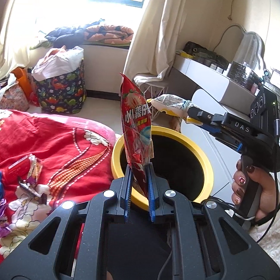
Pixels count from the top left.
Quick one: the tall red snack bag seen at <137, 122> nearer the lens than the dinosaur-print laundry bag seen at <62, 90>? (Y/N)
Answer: Y
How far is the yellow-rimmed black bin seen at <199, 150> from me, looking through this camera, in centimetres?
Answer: 38.0
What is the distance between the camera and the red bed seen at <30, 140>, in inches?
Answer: 10.3
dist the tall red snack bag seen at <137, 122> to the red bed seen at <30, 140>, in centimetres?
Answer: 32.4
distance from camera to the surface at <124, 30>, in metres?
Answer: 1.023
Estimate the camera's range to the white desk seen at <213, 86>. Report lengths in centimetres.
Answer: 61.7
